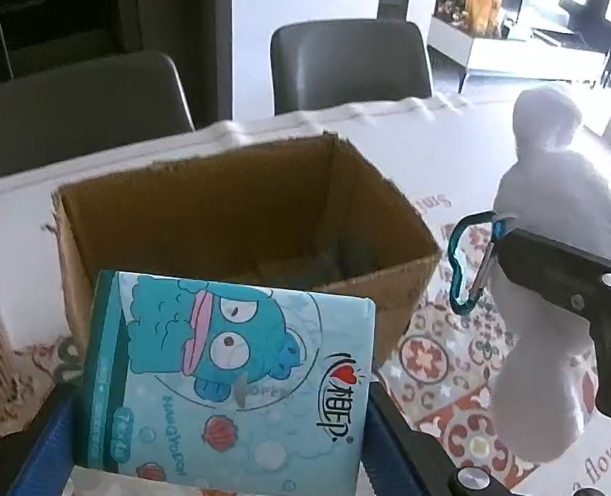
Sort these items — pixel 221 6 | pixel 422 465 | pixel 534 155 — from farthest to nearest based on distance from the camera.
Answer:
pixel 221 6, pixel 534 155, pixel 422 465

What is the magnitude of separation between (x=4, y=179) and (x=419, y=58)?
0.794 metres

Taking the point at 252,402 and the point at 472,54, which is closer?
the point at 252,402

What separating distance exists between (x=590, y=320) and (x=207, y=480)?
112mm

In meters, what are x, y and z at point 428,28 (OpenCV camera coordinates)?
(0.861, -1.430, 2.668)

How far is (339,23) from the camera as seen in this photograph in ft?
2.499

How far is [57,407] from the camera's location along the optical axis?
0.283 ft

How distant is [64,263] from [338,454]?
0.689 ft

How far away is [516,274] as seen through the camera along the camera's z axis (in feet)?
0.478

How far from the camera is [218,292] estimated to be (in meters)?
0.106

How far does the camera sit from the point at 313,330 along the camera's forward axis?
107 millimetres

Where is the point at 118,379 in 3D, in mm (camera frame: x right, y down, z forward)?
(-43, 31, 96)

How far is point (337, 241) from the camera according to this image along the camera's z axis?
420 millimetres

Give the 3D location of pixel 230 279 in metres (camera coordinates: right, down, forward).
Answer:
(-0.072, 0.030, 0.435)

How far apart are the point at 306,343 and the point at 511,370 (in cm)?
9.4

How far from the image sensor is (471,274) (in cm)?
49.4

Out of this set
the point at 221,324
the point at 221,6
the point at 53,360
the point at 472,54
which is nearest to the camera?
the point at 221,324

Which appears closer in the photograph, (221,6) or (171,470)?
(171,470)

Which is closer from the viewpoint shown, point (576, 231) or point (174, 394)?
point (174, 394)

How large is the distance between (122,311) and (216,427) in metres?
0.036

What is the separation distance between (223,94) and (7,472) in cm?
158.1

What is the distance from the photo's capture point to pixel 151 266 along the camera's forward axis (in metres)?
0.378

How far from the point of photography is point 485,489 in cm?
7.3
